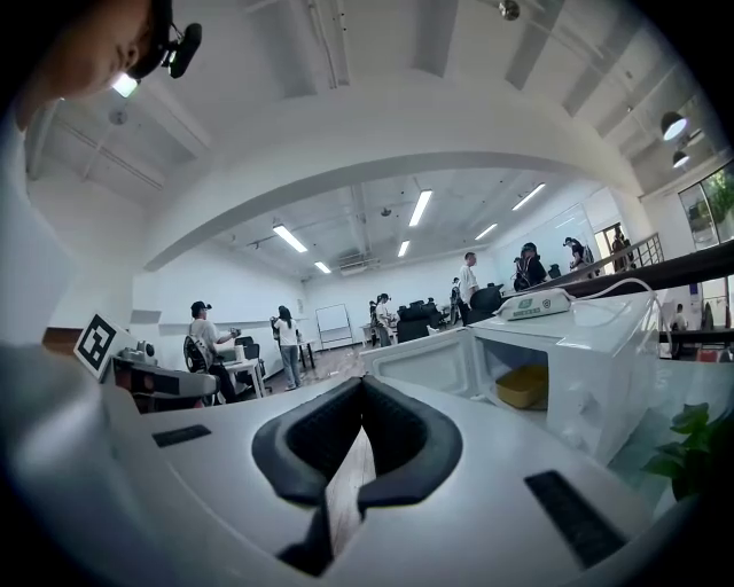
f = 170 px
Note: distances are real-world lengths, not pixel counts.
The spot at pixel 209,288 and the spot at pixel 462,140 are 161.3 inches apart.
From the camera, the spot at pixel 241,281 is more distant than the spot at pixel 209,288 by 34.0 inches.
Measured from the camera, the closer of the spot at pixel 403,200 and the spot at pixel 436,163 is the spot at pixel 436,163.
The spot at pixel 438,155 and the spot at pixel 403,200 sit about 118.5 inches from each other.
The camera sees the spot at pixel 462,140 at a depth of 42.2 inches.
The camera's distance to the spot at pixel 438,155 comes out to 43.1 inches.
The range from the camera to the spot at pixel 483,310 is 40.8 inches.
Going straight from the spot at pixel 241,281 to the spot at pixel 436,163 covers 160.5 inches.
